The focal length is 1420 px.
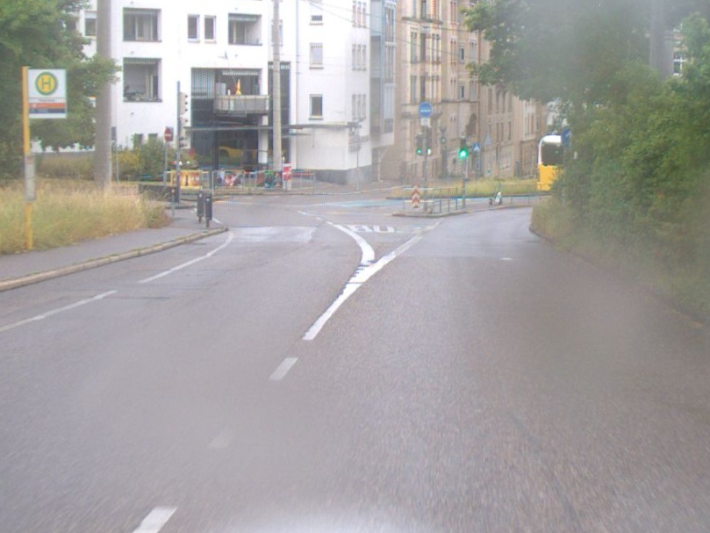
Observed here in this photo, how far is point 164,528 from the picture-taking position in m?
6.55

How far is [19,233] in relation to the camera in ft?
90.1

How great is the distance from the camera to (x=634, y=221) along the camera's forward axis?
23.7m

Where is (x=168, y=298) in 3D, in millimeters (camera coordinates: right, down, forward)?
(-2571, 409, 20019)

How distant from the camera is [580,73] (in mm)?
40828

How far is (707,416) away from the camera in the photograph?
961 cm

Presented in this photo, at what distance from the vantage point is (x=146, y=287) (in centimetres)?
2157

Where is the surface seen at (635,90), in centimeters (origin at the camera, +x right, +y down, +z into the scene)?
(502, -299, 2493)

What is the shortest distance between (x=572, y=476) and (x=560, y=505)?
73 centimetres

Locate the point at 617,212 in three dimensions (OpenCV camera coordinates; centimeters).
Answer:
(473, -93, 2530)

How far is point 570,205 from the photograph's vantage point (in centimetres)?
4013

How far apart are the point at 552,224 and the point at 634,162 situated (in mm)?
15797

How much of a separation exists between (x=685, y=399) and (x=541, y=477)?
3.14 metres

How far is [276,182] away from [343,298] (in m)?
56.0

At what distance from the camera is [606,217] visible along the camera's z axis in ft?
91.5

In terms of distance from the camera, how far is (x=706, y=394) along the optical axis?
10701 millimetres

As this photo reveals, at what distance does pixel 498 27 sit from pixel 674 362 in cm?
2845
